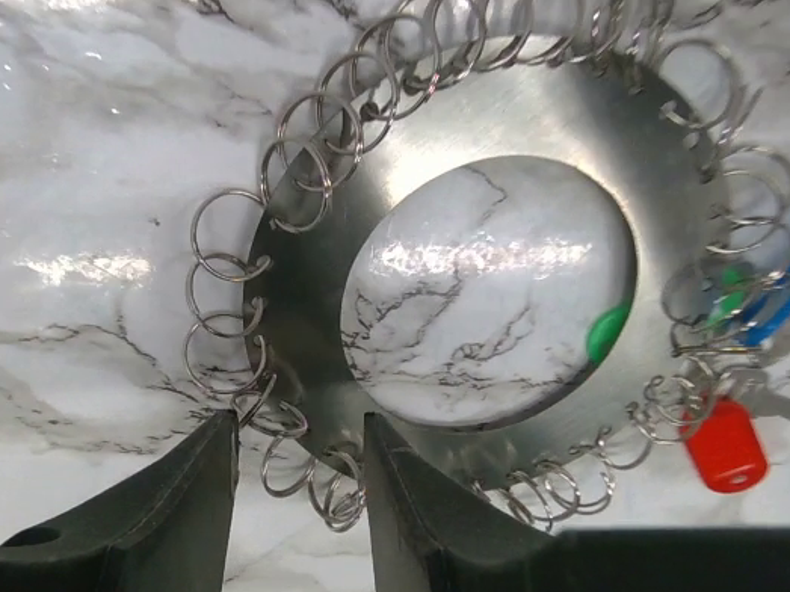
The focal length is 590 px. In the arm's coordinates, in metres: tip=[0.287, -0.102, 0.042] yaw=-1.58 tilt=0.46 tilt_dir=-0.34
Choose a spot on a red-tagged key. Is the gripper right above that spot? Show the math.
Red-tagged key: pixel (724, 449)
Spot straight below the gripper: (287, 374)
Gap right in the picture ~ 0.154 m
Gap up in the picture ~ -0.041 m
Picture right, in the arm's axes = (cos(yaw), sin(yaw)) = (cos(-1.58), sin(-1.58)) = (-0.009, -1.000)
Picture up, in the arm's axes = (-sin(yaw), cos(yaw)) = (1.000, -0.009)
Move = gap right * picture right + gap up * picture up = 0.154 * (-0.009, -1.000) + (-0.041) * (1.000, -0.009) = (-0.042, -0.154) m
Target = tip + move = (0.287, -0.102) + (-0.042, -0.154) = (0.245, -0.256) m
Distance to move = sqrt((-0.042)**2 + (-0.154)**2) = 0.160 m
Lined up (within 0.02 m)? 0.160 >= 0.02, so no
